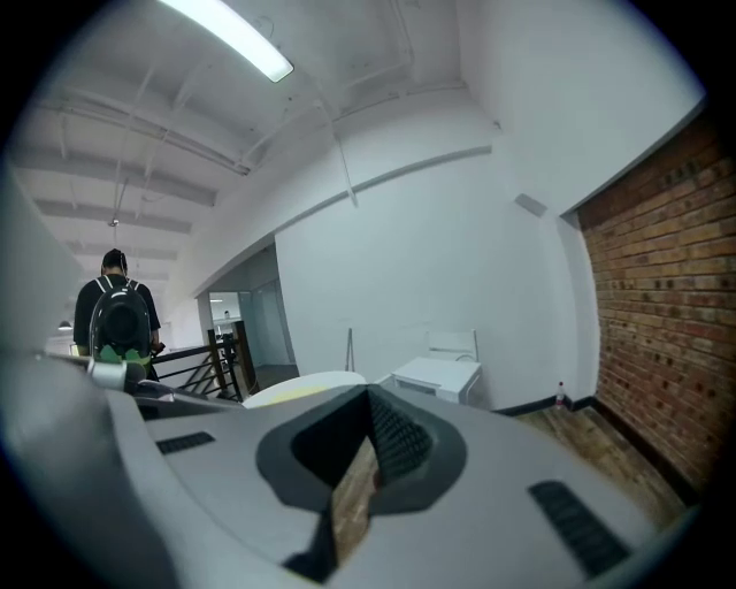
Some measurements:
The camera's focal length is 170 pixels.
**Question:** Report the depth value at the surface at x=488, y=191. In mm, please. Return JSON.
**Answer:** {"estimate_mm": 1014}

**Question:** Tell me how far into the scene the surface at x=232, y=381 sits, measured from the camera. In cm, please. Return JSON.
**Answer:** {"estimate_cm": 192.4}

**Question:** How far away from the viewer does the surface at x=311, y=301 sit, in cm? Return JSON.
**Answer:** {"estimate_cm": 156.9}

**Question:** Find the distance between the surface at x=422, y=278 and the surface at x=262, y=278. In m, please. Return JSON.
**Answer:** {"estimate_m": 4.333}

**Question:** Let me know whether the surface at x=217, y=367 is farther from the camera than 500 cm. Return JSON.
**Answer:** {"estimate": false}

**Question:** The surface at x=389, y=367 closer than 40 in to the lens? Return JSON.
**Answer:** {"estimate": false}

